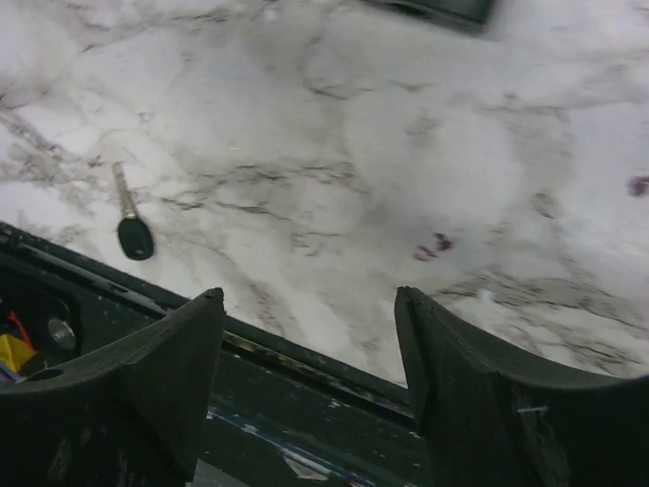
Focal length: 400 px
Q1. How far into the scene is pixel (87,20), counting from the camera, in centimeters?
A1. 21.7

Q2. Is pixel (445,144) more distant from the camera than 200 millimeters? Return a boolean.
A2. False

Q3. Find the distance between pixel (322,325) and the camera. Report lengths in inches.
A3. 9.3

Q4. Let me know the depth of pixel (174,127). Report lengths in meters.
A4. 0.222

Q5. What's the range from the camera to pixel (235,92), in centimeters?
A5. 20.1

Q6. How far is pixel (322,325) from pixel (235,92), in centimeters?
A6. 13.6

